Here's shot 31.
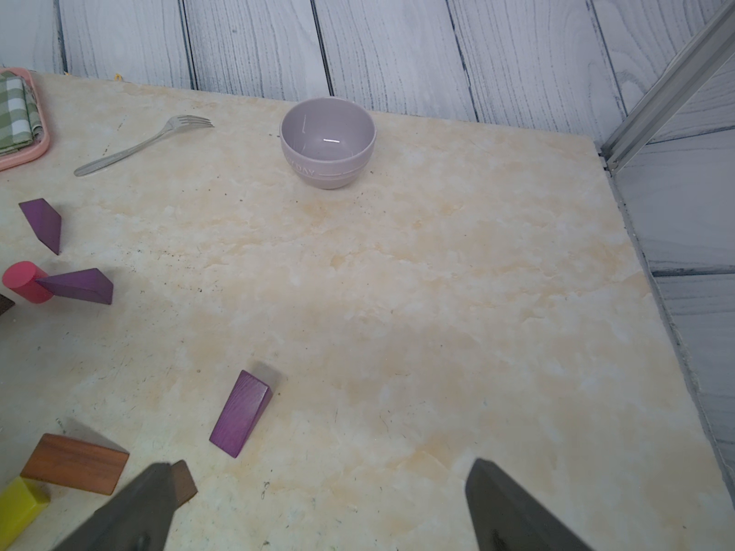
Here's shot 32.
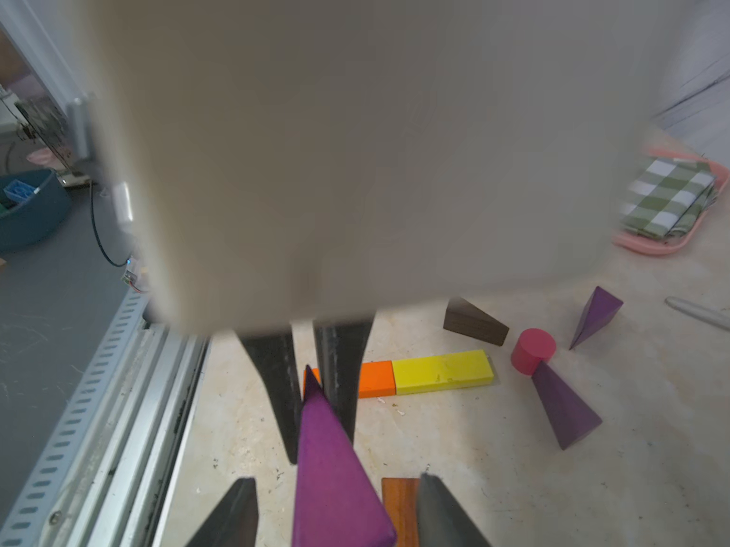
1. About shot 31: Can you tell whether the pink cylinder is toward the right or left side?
left
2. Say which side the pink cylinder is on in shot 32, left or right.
right
